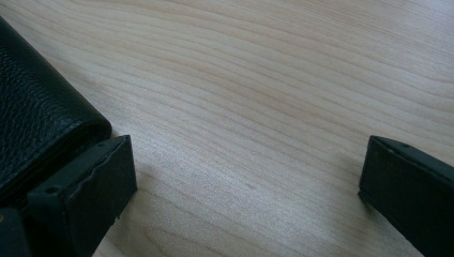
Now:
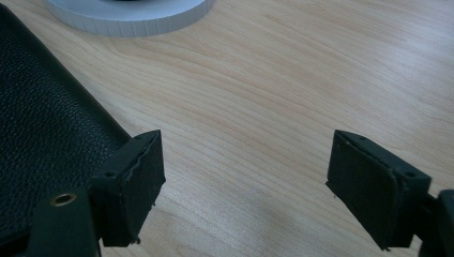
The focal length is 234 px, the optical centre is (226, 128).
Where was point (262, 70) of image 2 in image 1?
[258, 0]
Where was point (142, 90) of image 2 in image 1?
[105, 40]
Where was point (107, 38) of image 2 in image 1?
out of view
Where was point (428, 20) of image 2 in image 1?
out of view
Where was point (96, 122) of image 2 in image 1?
[31, 78]
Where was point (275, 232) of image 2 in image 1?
[277, 204]
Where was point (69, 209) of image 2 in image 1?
on the gripper
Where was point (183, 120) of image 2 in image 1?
[155, 71]
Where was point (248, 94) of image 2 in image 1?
[239, 32]
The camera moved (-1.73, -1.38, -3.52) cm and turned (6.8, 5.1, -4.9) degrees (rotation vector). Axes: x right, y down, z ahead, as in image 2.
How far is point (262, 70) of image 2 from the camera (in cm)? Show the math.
Same point in image 1: (258, 0)
Lens distortion: small
Corrected for the turn = (258, 0) rotated by (-6.8, -5.1, 4.9) degrees = (245, 37)
Shift in y = 37 − 70 = -33 px
Pixels from centre = 37 − 128 = -91 px
Depth = (focal length × move down − pixels from centre × move ahead) / shift = (234 × (-1.38) − (-91) × (-3.52)) / (-33) = (-322.92 − 320.32) / (-33) = -643.24 / (-33) = 19.5 cm
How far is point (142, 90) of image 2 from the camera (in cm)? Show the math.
Same point in image 1: (105, 40)
Lens distortion: small
Corrected for the turn = (105, 40) rotated by (-6.8, -5.1, 4.9) degrees = (90, 56)
Shift in x = 90 − 142 = -52 px
Pixels from centre = 90 − 226 = -136 px
Depth = (focal length × move right − pixels from centre × move ahead) / shift = (234 × (-1.73) − (-136) × (-3.52)) / (-52) = (-404.82 − 478.72) / (-52) = -883.54 / (-52) = 17.0 cm
